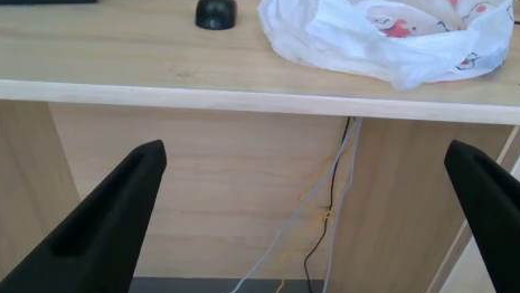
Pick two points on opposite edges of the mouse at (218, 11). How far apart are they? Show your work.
Actual size ≈ 4.9 cm
Endpoints: (196, 11), (236, 11)
Apparent size = 236 - 196 = 40 px
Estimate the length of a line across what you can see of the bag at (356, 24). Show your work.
Actual size ≈ 27.6 cm
Endpoints: (262, 24), (512, 24)
Apparent size = 512 - 262 = 250 px
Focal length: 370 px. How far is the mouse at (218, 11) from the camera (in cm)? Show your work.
Depth = focal length · actual size / apparent size = 370 · 4.9 / 40 = 45.3 cm
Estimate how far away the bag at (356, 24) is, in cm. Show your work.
Depth = focal length · actual size / apparent size = 370 · 27.6 / 250 = 40.8 cm
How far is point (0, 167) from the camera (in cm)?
68.2
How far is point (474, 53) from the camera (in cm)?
34.4
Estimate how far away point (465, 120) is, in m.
0.338
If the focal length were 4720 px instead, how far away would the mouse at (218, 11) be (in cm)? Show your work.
Depth = focal length · actual size / apparent size = 4720 · 4.9 / 40 = 578.2 cm
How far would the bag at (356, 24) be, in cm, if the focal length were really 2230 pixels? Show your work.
Depth = focal length · actual size / apparent size = 2230 · 27.6 / 250 = 246.2 cm
